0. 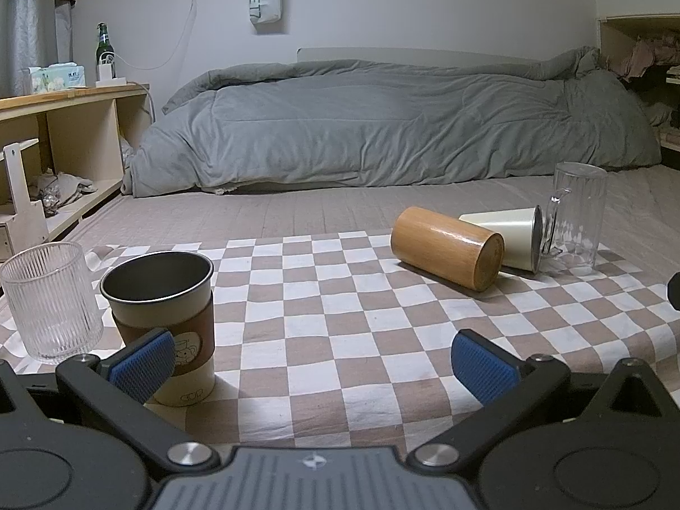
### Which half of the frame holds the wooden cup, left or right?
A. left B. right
B. right

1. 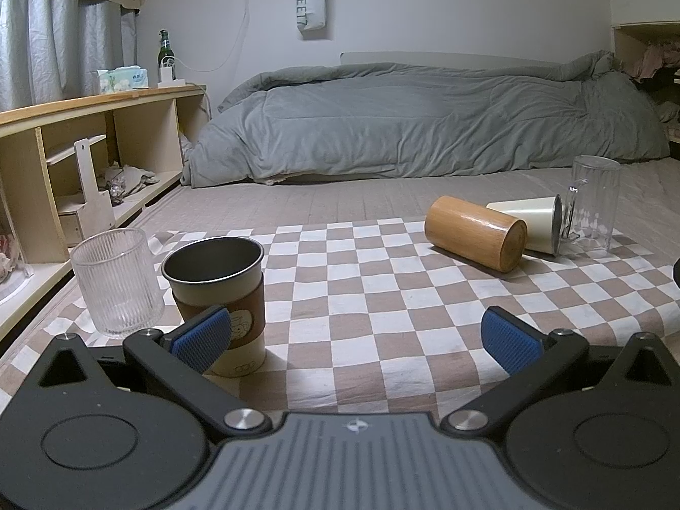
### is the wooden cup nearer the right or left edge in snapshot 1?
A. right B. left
A. right

